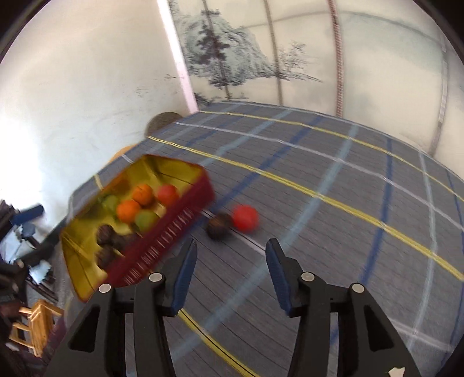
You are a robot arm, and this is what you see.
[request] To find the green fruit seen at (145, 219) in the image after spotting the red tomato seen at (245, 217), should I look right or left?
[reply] left
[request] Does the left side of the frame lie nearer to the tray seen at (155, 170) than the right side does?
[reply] yes
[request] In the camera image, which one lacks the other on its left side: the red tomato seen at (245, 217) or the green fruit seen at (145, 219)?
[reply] the green fruit
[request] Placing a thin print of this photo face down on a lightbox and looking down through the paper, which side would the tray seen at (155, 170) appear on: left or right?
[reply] right
